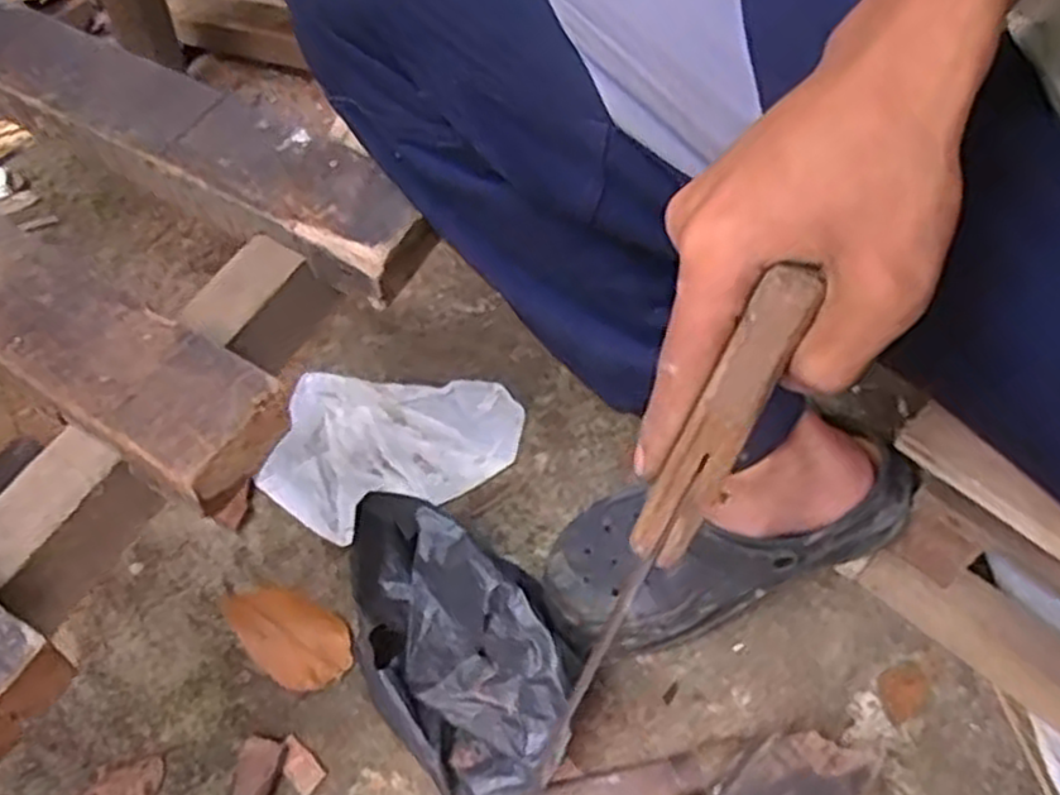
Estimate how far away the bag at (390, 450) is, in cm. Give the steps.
Edge pixels: (268, 455), (509, 467)
Physical span ≈ 20.4 cm
Span in the image = √((509 − 268)² + (467 − 455)²) = 241 px
Focal length ≈ 930 px
Depth = focal length × physical span / span in the image = 930 × 20.4 / 241 = 78.7 cm
